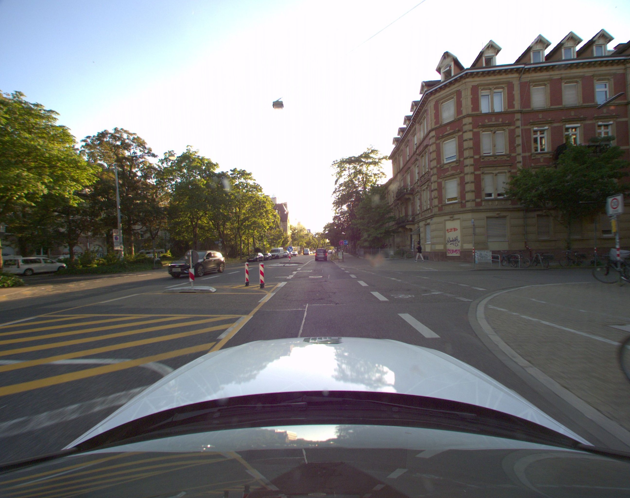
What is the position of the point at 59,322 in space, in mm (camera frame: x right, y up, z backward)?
(-5813, -1649, -5273)

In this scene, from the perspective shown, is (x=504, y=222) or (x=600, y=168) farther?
(x=504, y=222)

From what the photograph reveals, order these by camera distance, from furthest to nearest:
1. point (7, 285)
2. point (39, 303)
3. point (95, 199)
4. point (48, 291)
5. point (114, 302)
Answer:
1. point (95, 199)
2. point (7, 285)
3. point (48, 291)
4. point (39, 303)
5. point (114, 302)

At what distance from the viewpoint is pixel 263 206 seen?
115 feet

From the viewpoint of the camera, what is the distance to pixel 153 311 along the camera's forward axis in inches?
245

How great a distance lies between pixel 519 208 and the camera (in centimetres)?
1908

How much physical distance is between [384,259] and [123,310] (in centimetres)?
2558

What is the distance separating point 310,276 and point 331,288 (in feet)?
14.5

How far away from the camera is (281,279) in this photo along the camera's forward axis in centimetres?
1258

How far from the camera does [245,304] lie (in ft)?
22.1

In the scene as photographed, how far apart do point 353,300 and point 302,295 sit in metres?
1.77

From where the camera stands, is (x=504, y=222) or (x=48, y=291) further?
(x=504, y=222)

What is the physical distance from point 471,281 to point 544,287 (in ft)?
7.56

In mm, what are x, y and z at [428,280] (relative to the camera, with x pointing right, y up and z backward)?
(4919, -1470, -10587)

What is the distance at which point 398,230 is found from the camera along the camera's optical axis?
35212 mm

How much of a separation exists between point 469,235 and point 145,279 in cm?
2448

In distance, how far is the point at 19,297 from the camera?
10392 millimetres

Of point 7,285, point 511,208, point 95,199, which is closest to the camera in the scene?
point 7,285

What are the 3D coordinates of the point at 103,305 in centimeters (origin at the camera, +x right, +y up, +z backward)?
(-659, -173, -719)

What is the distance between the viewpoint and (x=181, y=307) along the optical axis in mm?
6557

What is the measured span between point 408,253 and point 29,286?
31552 mm

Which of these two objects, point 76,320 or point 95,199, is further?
point 95,199

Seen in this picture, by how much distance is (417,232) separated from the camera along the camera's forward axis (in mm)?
26255
